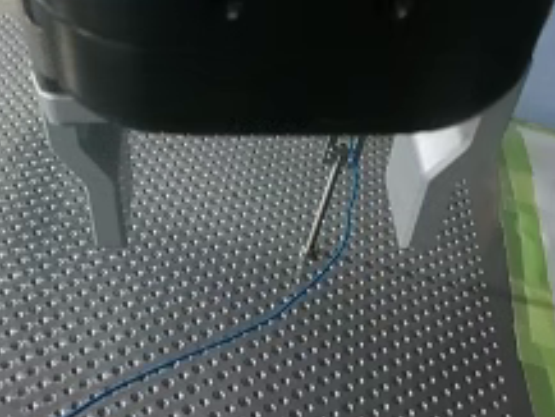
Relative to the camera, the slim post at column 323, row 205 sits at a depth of 72 cm.
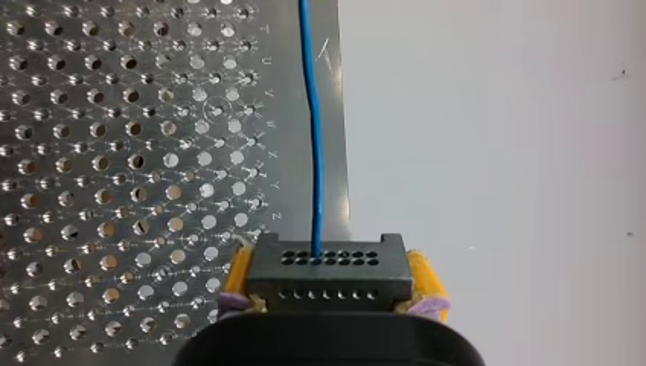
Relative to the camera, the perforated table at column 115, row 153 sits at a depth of 28 cm.
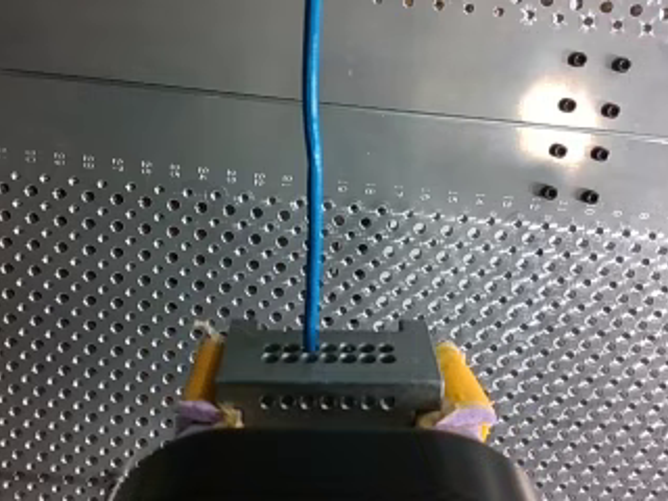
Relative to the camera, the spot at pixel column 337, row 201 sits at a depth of 45 cm.
